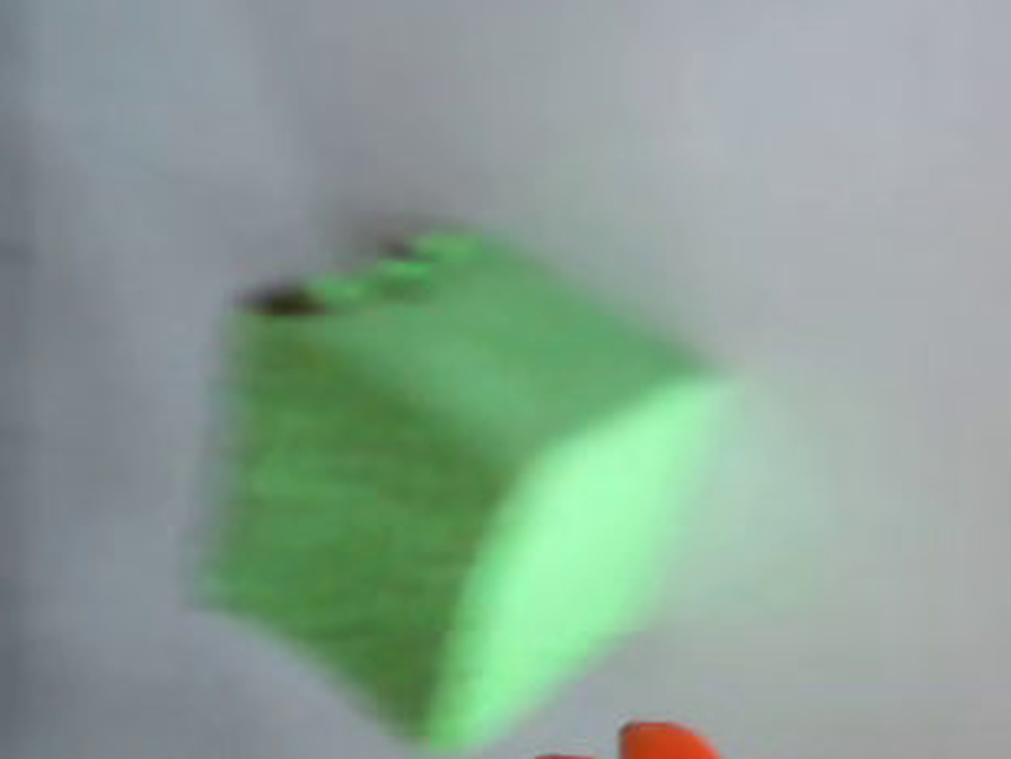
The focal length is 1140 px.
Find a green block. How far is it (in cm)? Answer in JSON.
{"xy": [467, 451], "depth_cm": 8.6}
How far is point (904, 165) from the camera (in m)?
0.09
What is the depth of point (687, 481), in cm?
10.7
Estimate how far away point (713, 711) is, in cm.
11.1
